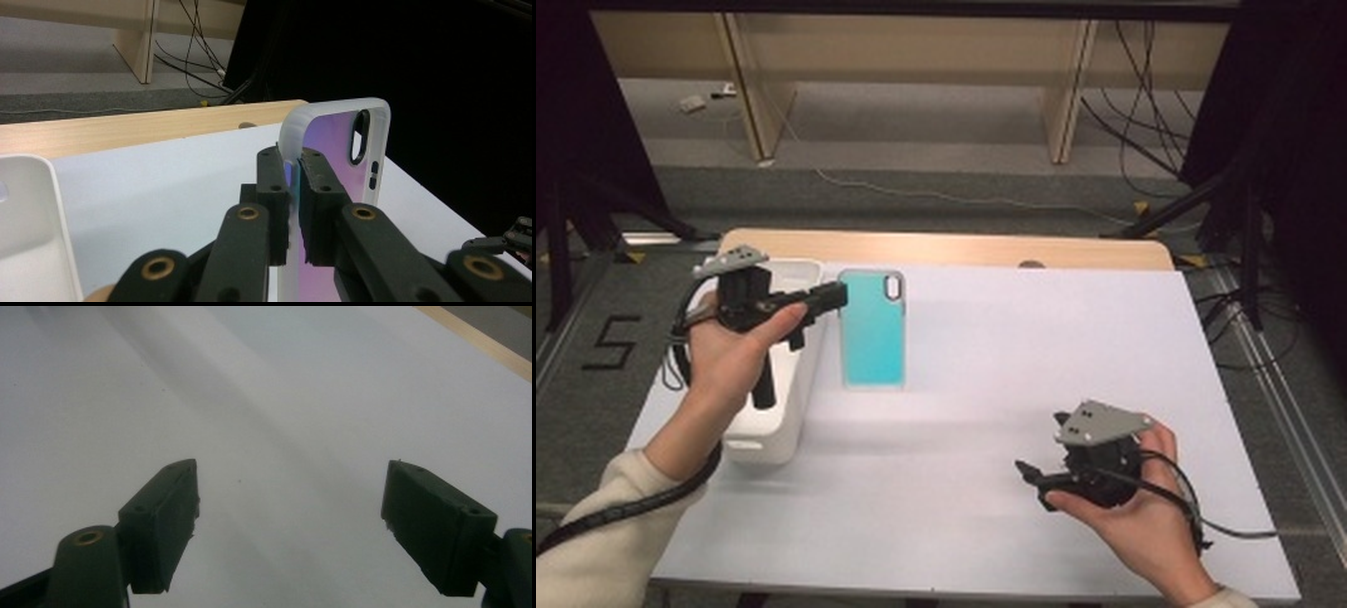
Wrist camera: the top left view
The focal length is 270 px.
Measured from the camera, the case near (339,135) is 0.174 meters away.
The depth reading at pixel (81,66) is 1.518 meters.
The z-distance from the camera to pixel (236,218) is 0.071 meters.
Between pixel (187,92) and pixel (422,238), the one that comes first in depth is pixel (422,238).
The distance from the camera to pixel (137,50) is 1.524 meters.
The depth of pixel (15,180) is 0.197 meters.
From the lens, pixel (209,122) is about 0.496 meters away.
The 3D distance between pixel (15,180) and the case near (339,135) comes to 0.232 meters.
